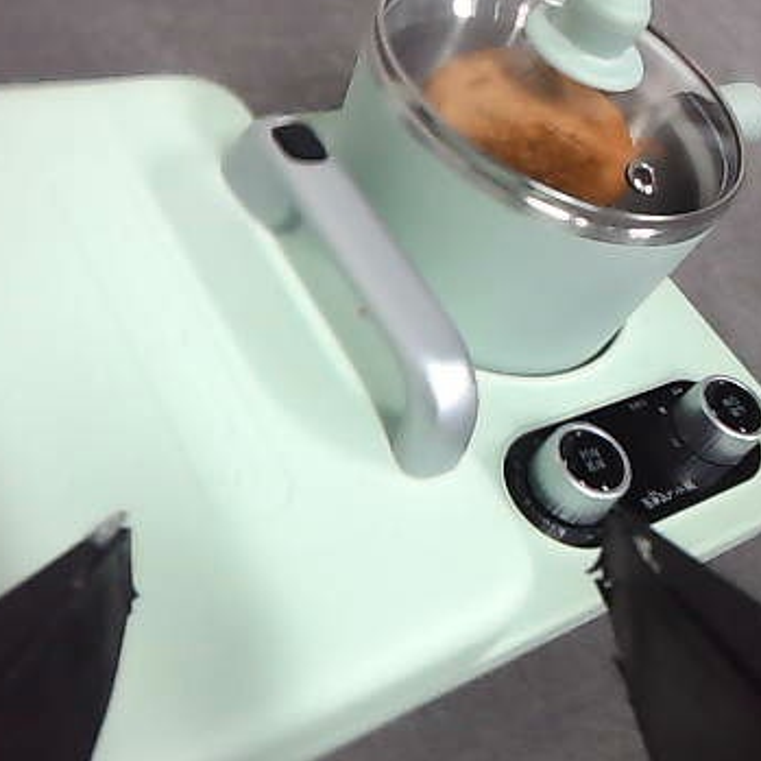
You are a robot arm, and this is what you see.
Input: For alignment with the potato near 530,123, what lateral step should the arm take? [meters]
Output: Right by 0.060 m.
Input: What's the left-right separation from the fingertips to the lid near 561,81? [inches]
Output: Right by 2.8 in.
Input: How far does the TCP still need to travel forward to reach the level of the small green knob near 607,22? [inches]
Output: 10.4 in.
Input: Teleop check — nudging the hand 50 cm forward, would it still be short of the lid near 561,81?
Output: No.
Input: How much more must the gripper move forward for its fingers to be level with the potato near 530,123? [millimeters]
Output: 272 mm.
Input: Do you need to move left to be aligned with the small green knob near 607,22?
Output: No.
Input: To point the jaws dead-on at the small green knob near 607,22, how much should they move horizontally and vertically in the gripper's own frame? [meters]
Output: Right by 0.084 m and up by 0.044 m.
